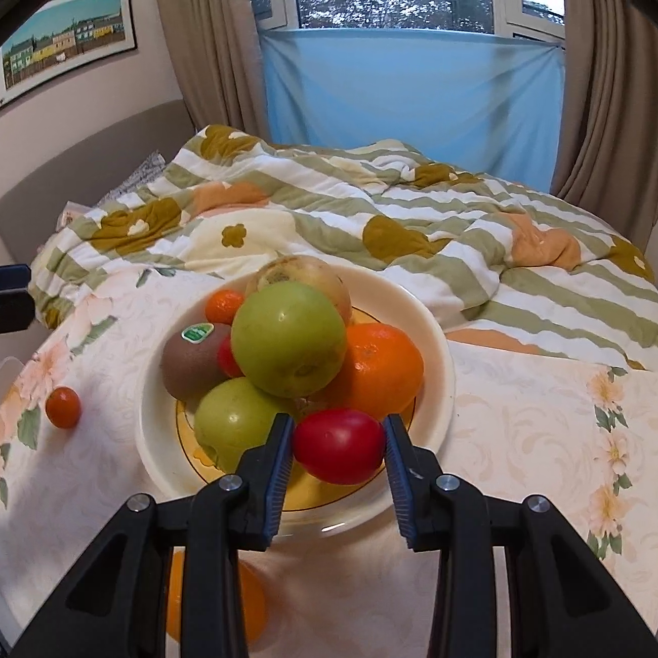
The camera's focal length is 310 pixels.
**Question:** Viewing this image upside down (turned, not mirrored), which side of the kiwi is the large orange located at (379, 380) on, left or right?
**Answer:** left

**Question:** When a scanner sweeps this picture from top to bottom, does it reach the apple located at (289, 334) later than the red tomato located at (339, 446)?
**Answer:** no

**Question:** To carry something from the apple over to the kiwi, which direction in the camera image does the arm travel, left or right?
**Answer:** left

